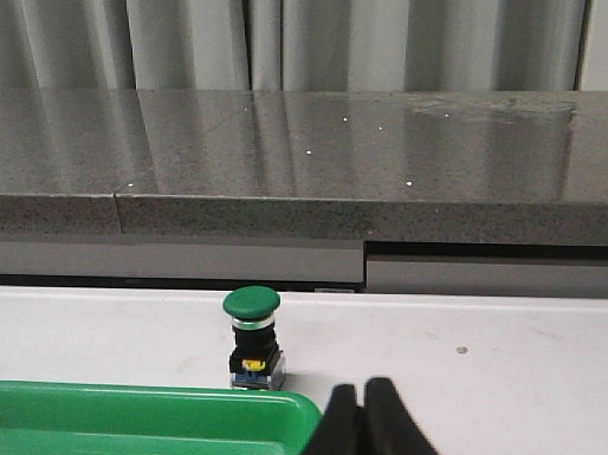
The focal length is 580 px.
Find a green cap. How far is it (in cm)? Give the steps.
Pixel: (251, 303)
Edges: (224, 303), (279, 303)
Size in the image = 279 − 224 = 55 px
Actual size ≈ 3.7 cm
Depth = focal length × actual size / size in the image = 580 × 3.7 / 55 = 39.0 cm
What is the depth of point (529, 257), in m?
0.544
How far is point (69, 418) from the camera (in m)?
0.385
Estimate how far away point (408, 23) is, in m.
0.893
